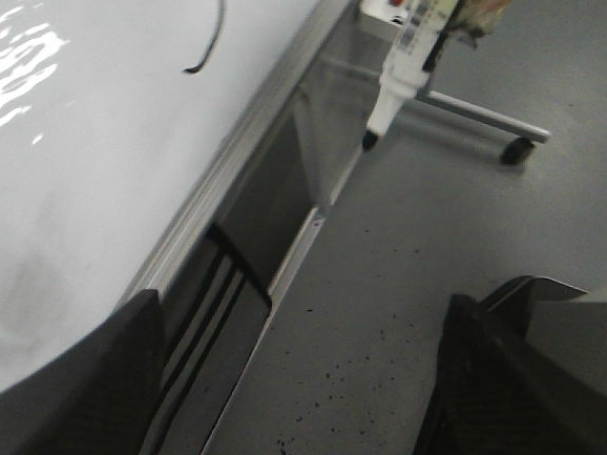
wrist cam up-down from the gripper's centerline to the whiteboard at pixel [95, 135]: up by 0.3 inches
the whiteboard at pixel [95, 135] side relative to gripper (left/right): left
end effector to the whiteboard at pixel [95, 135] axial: 5.5 inches
